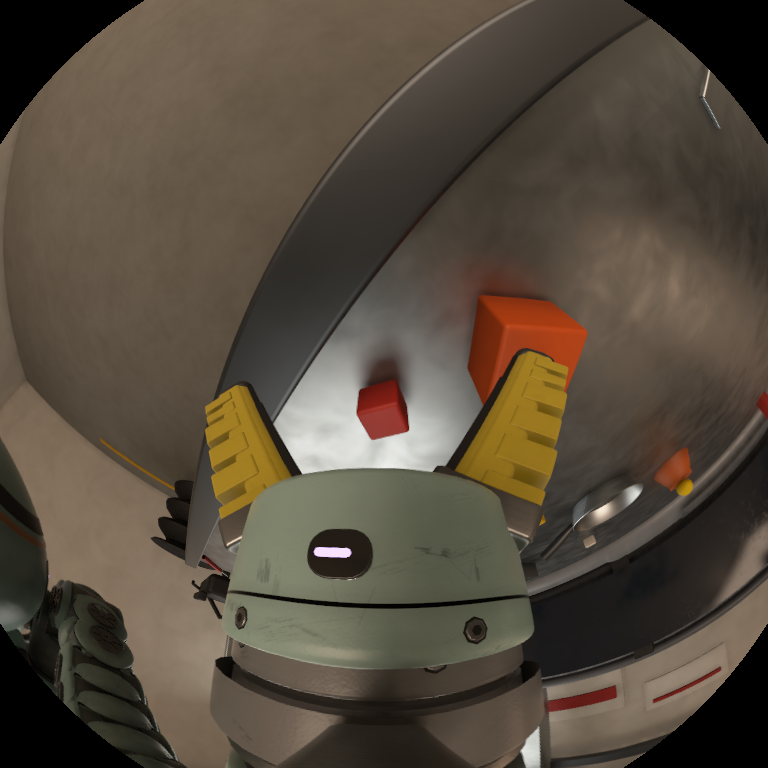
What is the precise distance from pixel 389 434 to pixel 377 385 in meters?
0.04

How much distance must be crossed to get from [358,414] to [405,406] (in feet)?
0.14

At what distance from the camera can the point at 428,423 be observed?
0.782 feet

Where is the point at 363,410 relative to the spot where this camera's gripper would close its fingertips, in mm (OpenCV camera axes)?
(-13, 15, 72)

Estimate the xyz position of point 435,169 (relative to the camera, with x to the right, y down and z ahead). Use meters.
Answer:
(0.022, -0.093, 0.092)

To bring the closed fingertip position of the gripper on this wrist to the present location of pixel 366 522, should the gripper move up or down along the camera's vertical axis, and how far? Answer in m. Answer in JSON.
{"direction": "down", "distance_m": 0.017}

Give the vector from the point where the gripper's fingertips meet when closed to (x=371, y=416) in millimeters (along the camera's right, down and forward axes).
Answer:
(-8, 19, 73)

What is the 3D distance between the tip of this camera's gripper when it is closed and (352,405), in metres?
0.11

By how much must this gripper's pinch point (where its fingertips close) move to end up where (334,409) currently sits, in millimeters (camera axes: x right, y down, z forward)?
(-41, 18, 110)

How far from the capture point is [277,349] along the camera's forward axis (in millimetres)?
147

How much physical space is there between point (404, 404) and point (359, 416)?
39 millimetres

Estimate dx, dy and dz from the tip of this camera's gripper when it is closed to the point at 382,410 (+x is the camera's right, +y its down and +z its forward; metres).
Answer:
(0.000, 0.015, 0.070)

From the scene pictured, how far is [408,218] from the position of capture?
0.11 metres

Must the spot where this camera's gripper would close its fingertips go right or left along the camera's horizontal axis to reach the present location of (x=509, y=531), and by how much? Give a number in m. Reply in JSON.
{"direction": "right", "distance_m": 0.027}

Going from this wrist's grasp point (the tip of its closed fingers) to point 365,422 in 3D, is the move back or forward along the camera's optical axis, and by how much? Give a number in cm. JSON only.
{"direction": "forward", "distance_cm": 7.7}

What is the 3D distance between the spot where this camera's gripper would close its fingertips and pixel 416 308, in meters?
0.08

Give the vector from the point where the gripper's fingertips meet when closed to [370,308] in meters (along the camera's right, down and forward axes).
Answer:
(-0.008, -0.053, 0.056)

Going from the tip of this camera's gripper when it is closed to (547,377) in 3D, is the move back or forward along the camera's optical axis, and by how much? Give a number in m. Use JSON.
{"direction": "back", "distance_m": 0.034}

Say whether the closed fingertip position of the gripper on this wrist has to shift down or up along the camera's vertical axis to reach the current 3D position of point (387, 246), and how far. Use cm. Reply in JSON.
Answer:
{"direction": "up", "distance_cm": 6.7}

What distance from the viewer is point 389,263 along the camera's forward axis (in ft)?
0.51
